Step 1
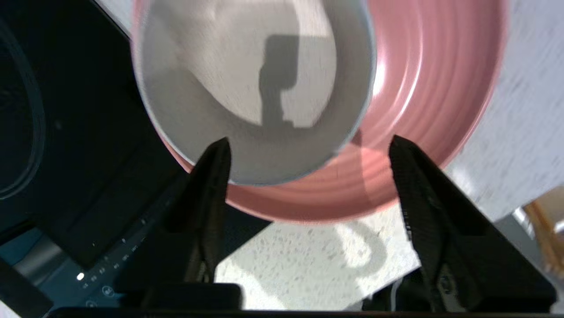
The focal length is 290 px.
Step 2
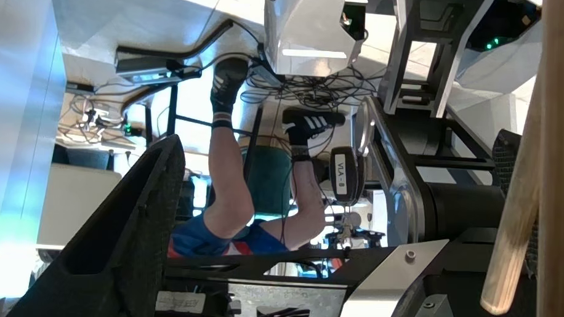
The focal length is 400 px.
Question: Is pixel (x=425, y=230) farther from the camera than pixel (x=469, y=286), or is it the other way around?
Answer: pixel (x=425, y=230)

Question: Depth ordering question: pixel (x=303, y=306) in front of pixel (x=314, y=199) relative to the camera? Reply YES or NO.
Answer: YES

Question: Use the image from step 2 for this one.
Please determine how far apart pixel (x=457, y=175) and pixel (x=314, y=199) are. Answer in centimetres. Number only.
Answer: 105.3

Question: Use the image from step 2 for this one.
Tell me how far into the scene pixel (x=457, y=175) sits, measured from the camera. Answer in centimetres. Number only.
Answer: 55.8

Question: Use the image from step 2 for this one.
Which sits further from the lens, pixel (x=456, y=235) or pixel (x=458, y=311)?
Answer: pixel (x=456, y=235)

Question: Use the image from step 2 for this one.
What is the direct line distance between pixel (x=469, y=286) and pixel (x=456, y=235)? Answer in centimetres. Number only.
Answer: 7.5

